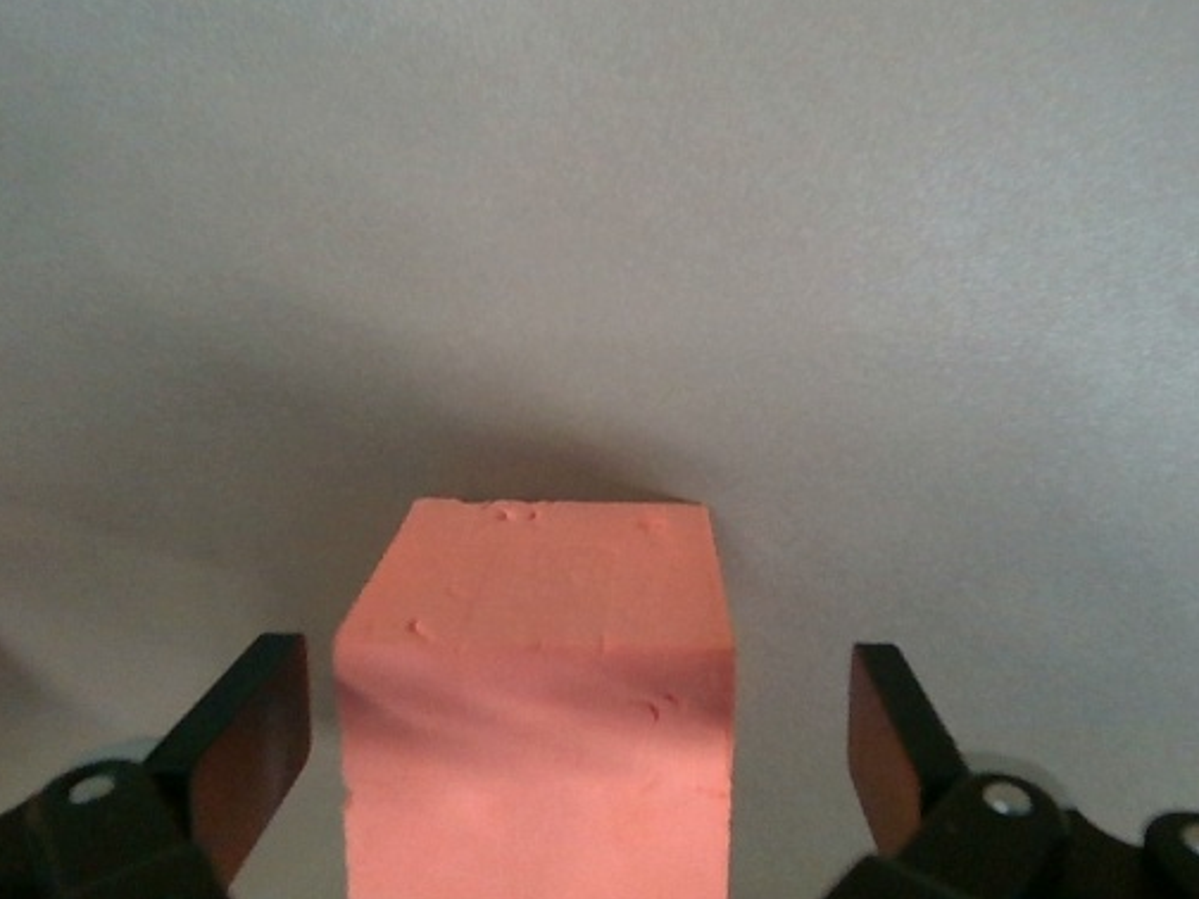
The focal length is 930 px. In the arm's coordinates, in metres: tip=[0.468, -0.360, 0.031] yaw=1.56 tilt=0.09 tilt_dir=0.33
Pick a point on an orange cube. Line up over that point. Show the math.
Orange cube: pixel (536, 700)
Spot straight below the gripper: (580, 689)
Gap right in the image ≈ -0.005 m
Gap up in the image ≈ 0.012 m
Image right, in the arm's axes = (cos(yaw), sin(yaw)) = (cos(1.56), sin(1.56)) = (0.011, 1.000)
Image up, in the arm's axes = (-sin(yaw), cos(yaw)) = (-1.000, 0.011)
Move = gap right × image right + gap up × image up = -0.005 × (0.011, 1.000) + 0.012 × (-1.000, 0.011) = (-0.012, -0.005) m
Target = tip + move = (0.468, -0.360) + (-0.012, -0.005) = (0.456, -0.365) m
Length of the move = √((-0.012)² + (-0.005)²) = 0.013 m
Lined up to begin with (within 0.02 m)? 0.013 < 0.02, so yes
